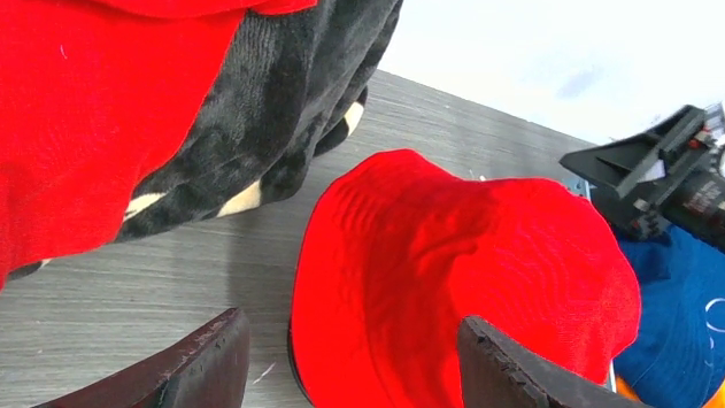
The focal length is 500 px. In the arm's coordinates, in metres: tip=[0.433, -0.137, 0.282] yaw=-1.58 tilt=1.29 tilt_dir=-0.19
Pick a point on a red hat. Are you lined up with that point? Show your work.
Red hat: pixel (434, 248)
Going straight down, the gripper lands at: (165, 398)
Gap right in the image ≈ 0.089 m
Gap up in the image ≈ 0.066 m
Image right, in the arm's axes = (cos(yaw), sin(yaw)) = (cos(-1.58), sin(-1.58)) = (-0.009, -1.000)
Image up, in the arm's axes = (-sin(yaw), cos(yaw)) = (1.000, -0.009)
Move = gap right * image right + gap up * image up = 0.089 * (-0.009, -1.000) + 0.066 * (1.000, -0.009) = (0.065, -0.090) m
Target = tip + move = (0.433, -0.137) + (0.065, -0.090) = (0.498, -0.227) m
Length of the move = sqrt(0.065^2 + (-0.090)^2) = 0.111 m
Lined up (within 0.02 m)? 0.111 >= 0.02, so no
